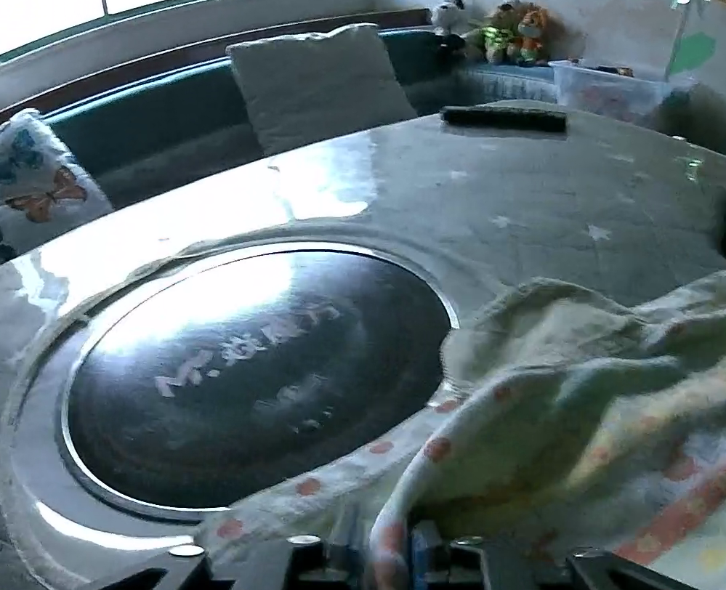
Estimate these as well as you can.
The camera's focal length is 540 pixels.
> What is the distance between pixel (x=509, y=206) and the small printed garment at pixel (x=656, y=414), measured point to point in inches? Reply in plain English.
The estimated distance from the small printed garment at pixel (x=656, y=414) to pixel (x=509, y=206) is 11.0 inches.
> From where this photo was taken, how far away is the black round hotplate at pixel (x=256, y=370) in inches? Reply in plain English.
The camera sees the black round hotplate at pixel (x=256, y=370) at a depth of 11.1 inches.
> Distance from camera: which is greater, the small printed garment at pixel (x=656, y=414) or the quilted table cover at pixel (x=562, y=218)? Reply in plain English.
Between the small printed garment at pixel (x=656, y=414) and the quilted table cover at pixel (x=562, y=218), the one lying at greater depth is the quilted table cover.
